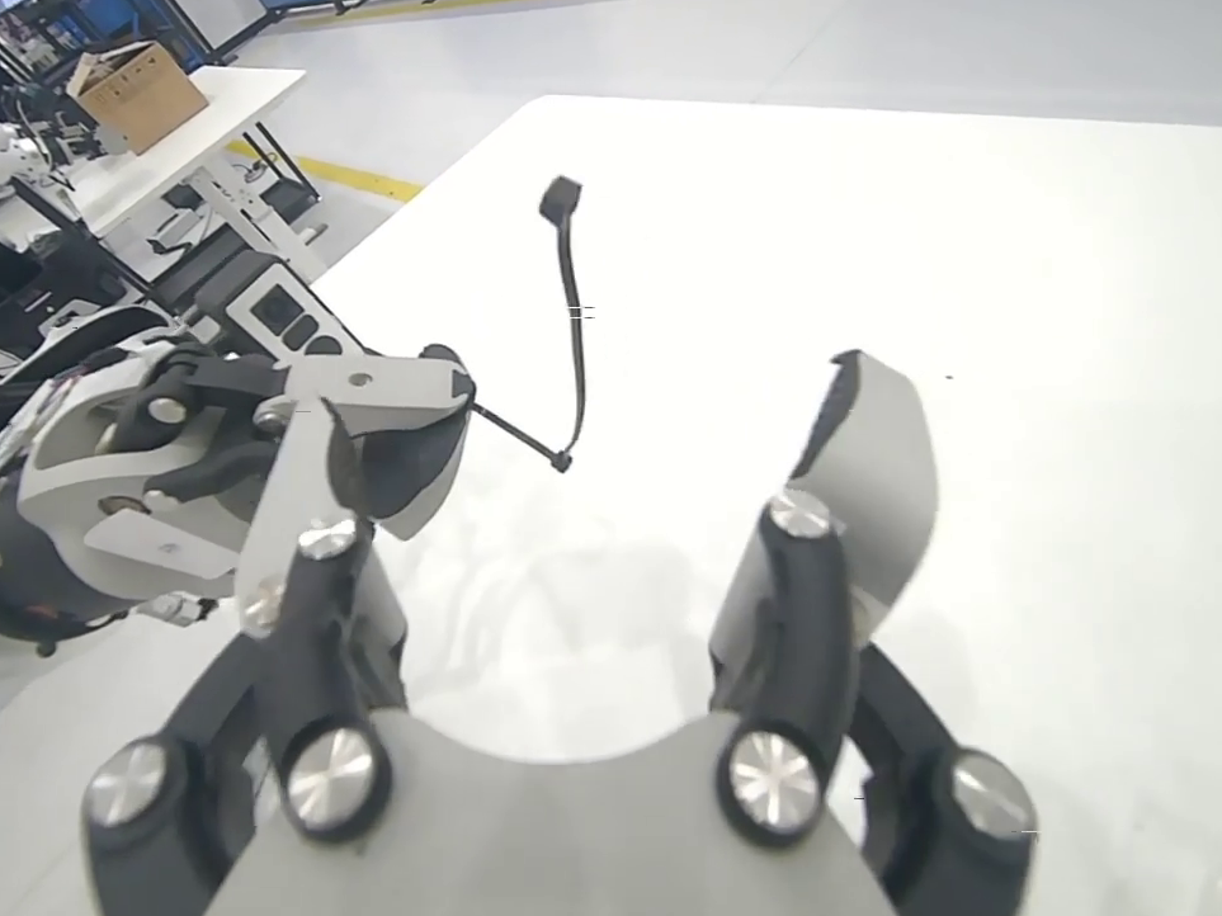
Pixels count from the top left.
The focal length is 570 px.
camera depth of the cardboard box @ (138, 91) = 1.33 m
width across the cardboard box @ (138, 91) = 0.22 m
